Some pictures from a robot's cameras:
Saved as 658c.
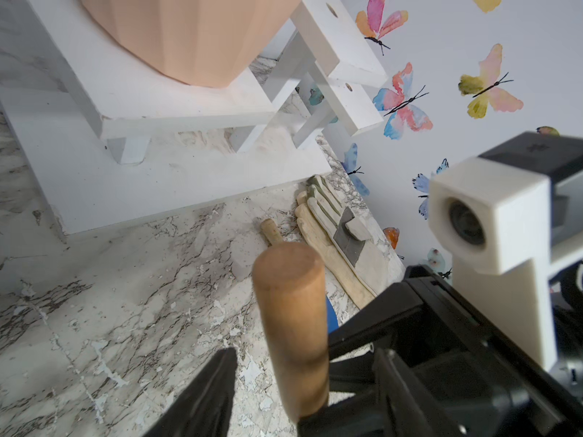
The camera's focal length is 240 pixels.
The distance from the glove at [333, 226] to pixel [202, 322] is 29.2 cm.
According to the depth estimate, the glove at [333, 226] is 48.3 cm from the camera.
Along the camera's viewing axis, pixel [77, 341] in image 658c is 21.1 cm out.
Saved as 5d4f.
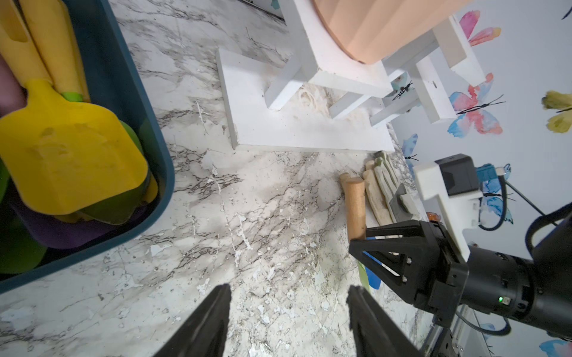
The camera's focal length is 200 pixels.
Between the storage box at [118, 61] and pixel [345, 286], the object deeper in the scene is pixel [345, 286].
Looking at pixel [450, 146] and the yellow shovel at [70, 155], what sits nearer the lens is the yellow shovel at [70, 155].
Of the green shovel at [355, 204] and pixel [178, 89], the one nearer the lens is the green shovel at [355, 204].
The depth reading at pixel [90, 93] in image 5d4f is 20.1 cm.
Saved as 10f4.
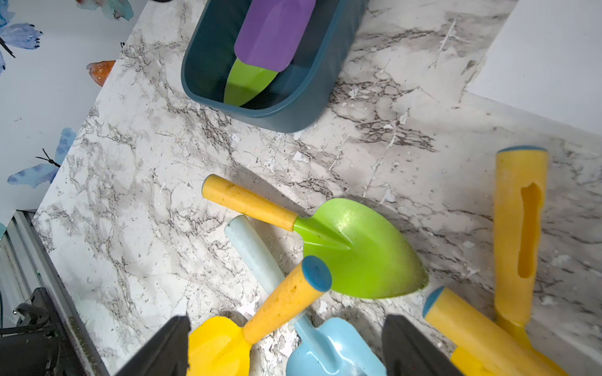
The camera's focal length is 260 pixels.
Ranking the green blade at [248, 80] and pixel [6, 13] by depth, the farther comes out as pixel [6, 13].
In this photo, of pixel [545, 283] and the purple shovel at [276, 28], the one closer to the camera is pixel [545, 283].
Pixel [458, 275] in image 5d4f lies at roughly 16.4 cm from the camera.
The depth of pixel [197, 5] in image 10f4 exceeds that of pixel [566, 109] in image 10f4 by 20.7 cm.
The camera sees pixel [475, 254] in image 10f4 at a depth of 20.0 cm.
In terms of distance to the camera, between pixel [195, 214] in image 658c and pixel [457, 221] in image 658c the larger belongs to pixel [195, 214] in image 658c.
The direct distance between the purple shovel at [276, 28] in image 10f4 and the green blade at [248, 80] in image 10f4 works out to 6.4 cm.
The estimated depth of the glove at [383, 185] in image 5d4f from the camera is 46.2 cm.
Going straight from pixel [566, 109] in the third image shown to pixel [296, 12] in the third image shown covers 24.7 cm.
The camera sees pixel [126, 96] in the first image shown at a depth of 14.9 cm.
